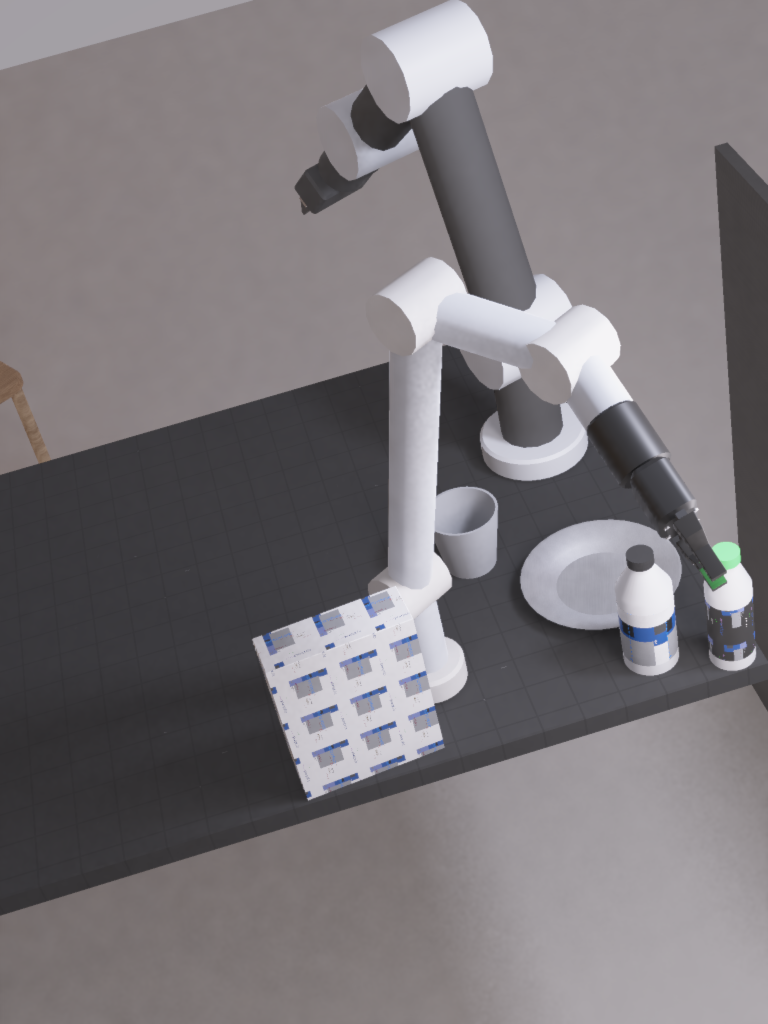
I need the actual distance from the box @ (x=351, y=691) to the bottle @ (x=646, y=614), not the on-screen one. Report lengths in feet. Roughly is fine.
1 foot
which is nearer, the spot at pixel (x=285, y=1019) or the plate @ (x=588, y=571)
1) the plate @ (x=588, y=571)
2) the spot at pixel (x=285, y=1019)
1
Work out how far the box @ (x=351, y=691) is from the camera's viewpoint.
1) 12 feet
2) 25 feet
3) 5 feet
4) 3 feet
3
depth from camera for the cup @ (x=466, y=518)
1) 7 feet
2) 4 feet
1
